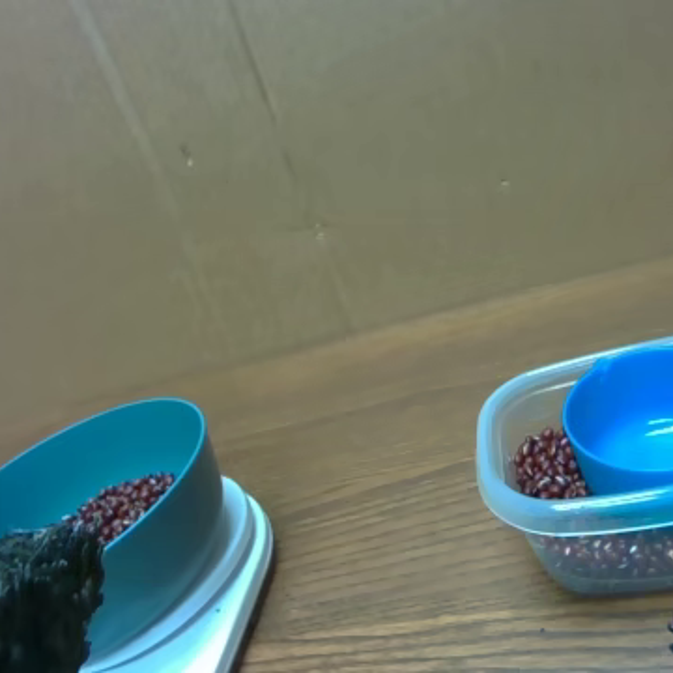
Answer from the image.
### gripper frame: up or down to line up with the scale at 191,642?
Move the gripper down.

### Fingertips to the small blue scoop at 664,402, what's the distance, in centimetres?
It's 26.4cm.

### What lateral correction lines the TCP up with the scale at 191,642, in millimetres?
It comes to 109mm left.

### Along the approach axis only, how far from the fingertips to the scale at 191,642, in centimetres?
That'd be 14.4cm.

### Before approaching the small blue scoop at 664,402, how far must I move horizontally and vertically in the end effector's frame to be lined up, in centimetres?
Move 13.8cm right and 9.4cm down.

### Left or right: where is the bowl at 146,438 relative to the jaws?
left

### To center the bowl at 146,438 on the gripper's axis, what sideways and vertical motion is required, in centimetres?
It's 17.0cm left and 15.8cm down.

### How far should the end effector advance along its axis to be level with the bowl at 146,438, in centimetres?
26.3cm from the fingertips.

